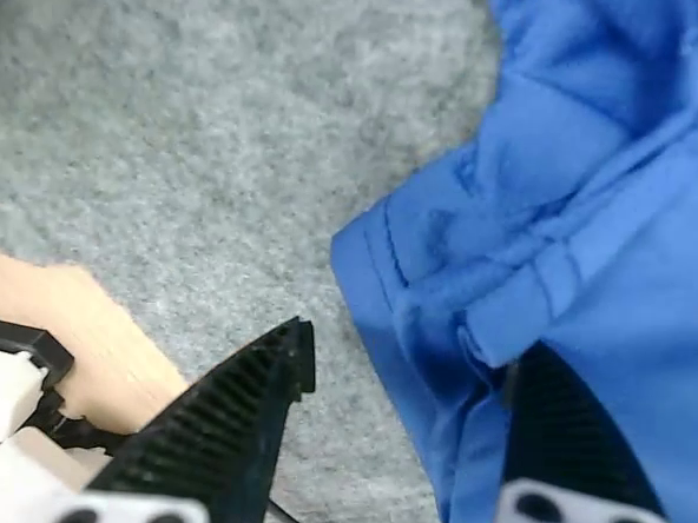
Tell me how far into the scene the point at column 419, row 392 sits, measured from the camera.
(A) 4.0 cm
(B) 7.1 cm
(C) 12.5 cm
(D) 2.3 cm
C
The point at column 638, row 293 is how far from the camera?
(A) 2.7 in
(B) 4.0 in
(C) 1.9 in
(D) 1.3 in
B
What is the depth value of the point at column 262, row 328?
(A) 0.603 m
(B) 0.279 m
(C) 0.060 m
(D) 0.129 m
D
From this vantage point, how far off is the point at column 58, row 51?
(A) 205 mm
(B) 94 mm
B
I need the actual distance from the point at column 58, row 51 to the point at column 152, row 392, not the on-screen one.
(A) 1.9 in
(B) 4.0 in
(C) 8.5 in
B
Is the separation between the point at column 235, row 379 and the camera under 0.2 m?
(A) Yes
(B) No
A
